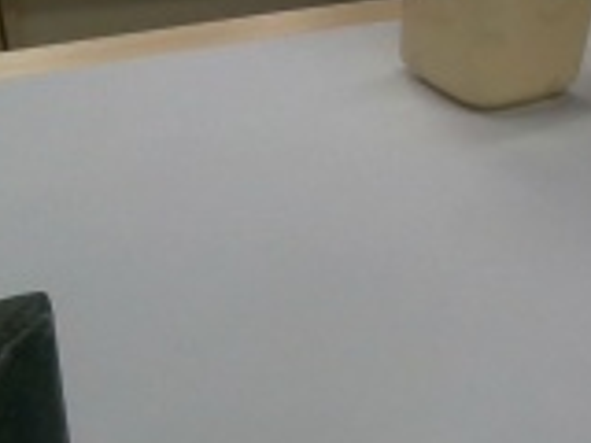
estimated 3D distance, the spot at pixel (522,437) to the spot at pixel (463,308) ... 6.1 cm
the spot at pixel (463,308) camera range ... 27.4 cm
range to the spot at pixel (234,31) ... 57.4 cm
